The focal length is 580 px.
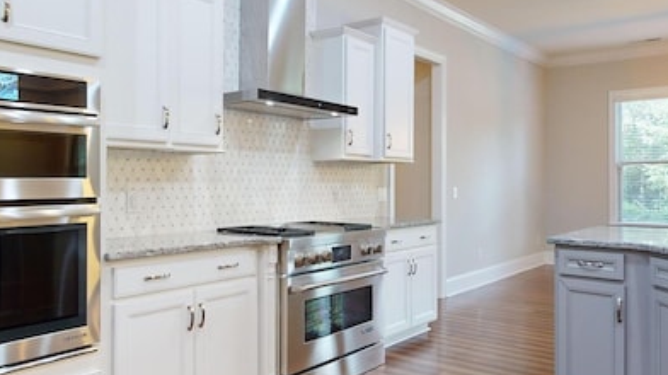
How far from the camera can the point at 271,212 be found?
4.10 metres

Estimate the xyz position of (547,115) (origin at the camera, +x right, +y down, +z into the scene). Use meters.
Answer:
(3.15, -1.06, 8.30)

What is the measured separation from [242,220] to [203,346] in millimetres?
1115

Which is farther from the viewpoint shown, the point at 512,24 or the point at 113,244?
the point at 512,24

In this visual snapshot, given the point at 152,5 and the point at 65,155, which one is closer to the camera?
the point at 65,155

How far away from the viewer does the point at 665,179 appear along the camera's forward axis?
23.7ft

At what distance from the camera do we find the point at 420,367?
3.82 m

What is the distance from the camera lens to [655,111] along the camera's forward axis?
735cm

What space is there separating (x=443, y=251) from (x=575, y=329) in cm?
289

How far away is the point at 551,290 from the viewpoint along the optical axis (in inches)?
243

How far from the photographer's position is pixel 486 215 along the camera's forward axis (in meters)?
6.77

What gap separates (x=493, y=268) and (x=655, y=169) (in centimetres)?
264

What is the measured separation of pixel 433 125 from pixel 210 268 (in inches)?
140

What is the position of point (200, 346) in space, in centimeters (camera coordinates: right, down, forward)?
(-64, 77, 289)

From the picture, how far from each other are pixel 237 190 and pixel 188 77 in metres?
0.91

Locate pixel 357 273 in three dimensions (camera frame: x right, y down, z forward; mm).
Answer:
(154, 550, 3719)

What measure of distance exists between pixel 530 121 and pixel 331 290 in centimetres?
540

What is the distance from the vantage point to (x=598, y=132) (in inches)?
307

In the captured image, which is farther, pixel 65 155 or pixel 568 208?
pixel 568 208

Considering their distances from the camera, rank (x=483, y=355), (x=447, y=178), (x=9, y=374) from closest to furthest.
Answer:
(x=9, y=374)
(x=483, y=355)
(x=447, y=178)

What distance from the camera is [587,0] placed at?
18.5ft

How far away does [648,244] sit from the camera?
8.85ft

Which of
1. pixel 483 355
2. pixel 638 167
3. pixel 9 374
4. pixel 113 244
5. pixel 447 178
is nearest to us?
pixel 9 374
